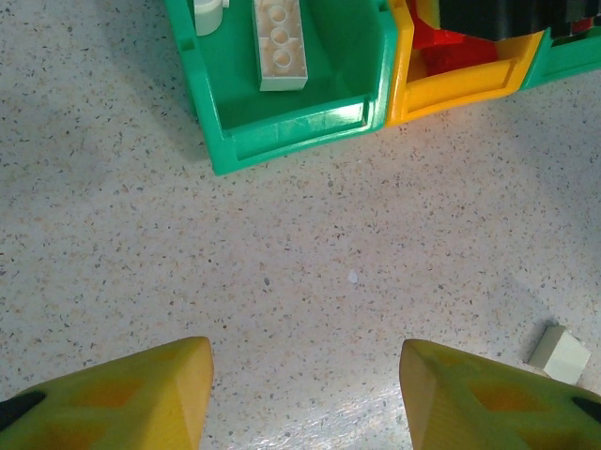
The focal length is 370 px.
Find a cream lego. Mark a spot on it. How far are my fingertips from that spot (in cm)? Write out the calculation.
Where the fingertips would meet: pixel (305, 358), depth ~ 9.3 cm
Cream lego: pixel (280, 48), depth ~ 24.8 cm
Ahead = object depth - fingertip depth = 24.8 - 9.3 = 15.5 cm
Right of the fingertips ~ -1.5 cm
Down from the fingertips ~ -15.5 cm
Total distance = sqrt(ahead**2 + right**2 + down**2) = sqrt(15.5**2 + (-1.5)**2 + (-15.5)**2) = 22.0 cm
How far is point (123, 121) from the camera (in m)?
0.24
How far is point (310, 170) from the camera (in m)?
0.27
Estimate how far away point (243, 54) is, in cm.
26.4
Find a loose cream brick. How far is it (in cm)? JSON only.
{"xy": [561, 354], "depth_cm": 28.5}
